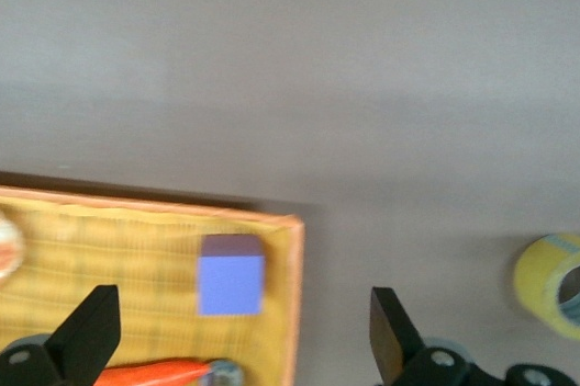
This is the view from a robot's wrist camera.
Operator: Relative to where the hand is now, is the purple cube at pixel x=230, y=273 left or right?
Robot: That's left.
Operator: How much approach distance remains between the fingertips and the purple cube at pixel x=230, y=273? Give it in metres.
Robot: 0.232 m.
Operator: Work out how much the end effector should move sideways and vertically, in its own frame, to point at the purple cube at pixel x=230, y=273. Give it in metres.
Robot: Shift 0.029 m left and 0.074 m down.
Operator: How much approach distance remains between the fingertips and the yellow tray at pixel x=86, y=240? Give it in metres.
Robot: 0.282 m or so.
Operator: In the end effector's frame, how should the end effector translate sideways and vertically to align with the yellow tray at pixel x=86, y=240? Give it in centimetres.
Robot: Shift 18.7 cm left and 5.8 cm down.
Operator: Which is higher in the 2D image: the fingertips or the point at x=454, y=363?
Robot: In the 2D image, the fingertips appear higher than the point at x=454, y=363.
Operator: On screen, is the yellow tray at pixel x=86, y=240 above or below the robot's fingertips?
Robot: In the image, the yellow tray at pixel x=86, y=240 is above the robot's fingertips.
